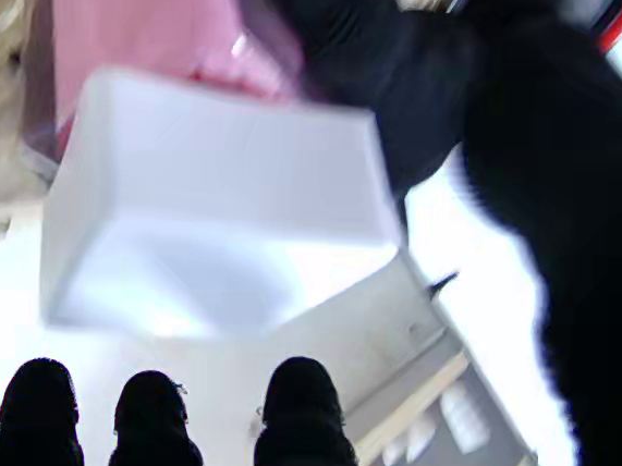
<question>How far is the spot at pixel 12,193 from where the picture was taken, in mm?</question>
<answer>514 mm</answer>
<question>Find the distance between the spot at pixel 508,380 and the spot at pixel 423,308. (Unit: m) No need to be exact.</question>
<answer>0.21 m</answer>
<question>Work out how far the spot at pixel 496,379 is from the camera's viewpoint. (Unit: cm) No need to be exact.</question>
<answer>120 cm</answer>
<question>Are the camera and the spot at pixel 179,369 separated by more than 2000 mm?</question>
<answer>no</answer>
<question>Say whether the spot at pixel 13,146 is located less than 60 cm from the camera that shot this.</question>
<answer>yes</answer>
